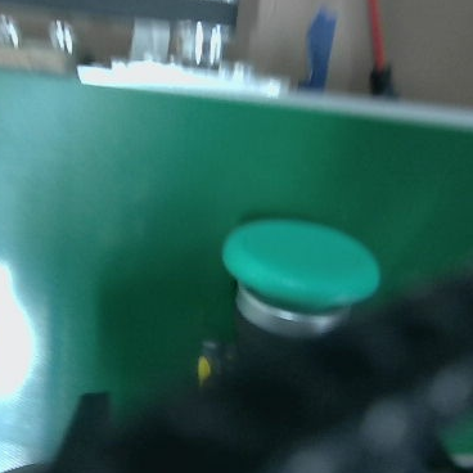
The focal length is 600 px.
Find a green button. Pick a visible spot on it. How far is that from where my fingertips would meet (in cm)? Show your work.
Where the fingertips would meet: pixel (237, 417), depth ~ 16.0 cm
Green button: pixel (303, 265), depth ~ 15.9 cm
Ahead = object depth - fingertip depth = 15.9 - 16.0 = -0.1 cm
Right of the fingertips ~ 1.8 cm
Down from the fingertips ~ -4.1 cm
Total distance = sqrt(ahead**2 + right**2 + down**2) = sqrt((-0.1)**2 + 1.8**2 + (-4.1)**2) = 4.5 cm
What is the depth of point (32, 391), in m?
0.180
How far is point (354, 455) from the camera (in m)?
0.122
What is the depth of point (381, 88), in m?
0.222
